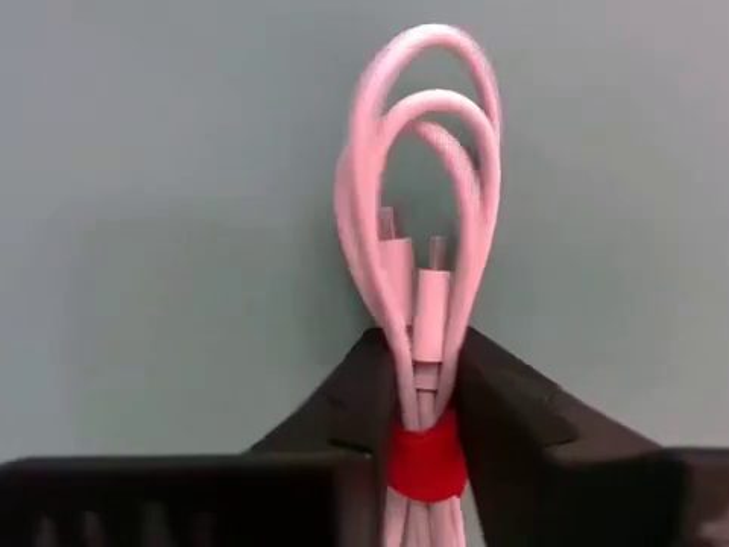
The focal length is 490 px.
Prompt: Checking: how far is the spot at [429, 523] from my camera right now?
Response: Estimated at 3.9 inches.

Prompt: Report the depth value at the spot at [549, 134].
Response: It's about 4.0 inches away.

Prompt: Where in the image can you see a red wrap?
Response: [426, 462]

